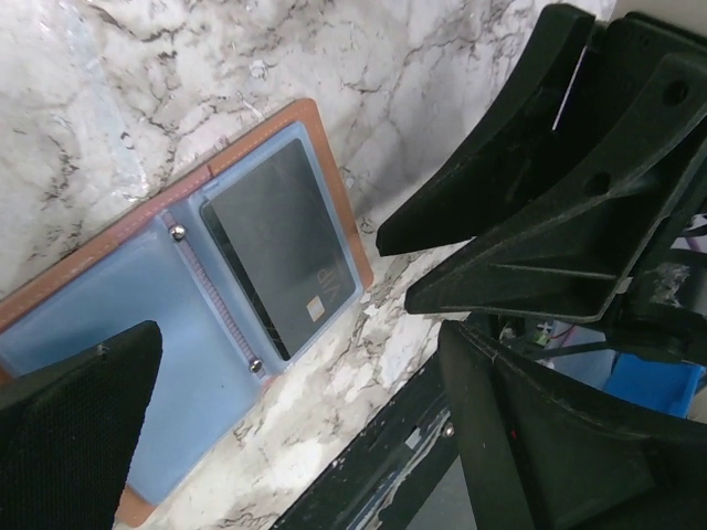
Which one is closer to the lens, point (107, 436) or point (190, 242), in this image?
Point (107, 436) is the nearer one.

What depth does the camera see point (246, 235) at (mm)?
Maybe 186mm.

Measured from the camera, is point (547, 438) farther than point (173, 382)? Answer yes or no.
No

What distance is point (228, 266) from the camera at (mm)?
183mm, roughly.

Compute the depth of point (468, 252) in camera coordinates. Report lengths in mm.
I'd say 186mm.

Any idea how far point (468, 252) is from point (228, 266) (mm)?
93mm

